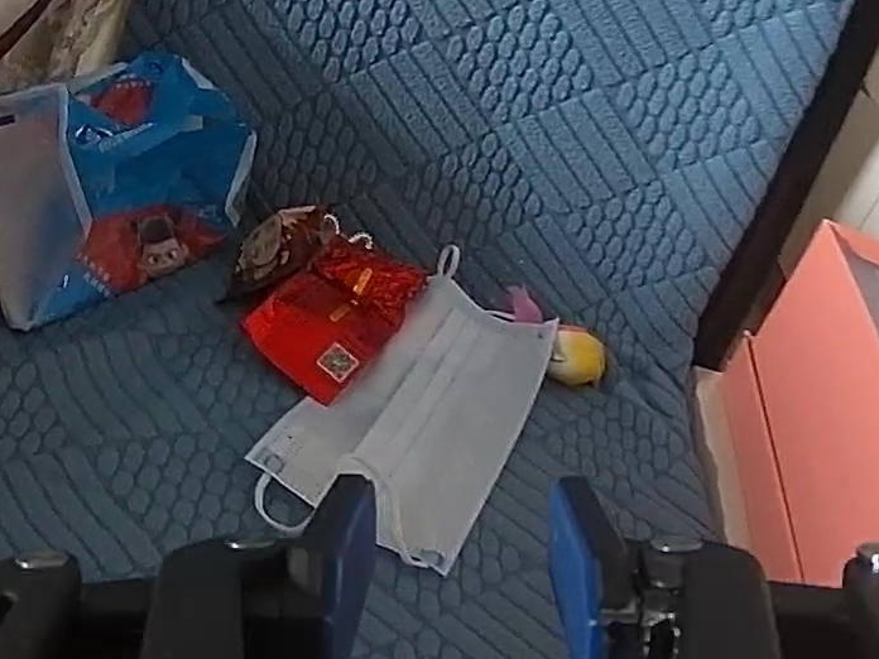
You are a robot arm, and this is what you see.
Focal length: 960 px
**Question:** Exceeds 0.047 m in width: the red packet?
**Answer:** Yes

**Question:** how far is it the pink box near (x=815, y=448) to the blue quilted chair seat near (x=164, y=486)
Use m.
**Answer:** About 0.309 m

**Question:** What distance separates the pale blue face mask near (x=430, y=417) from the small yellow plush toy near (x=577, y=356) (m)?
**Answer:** About 0.100 m

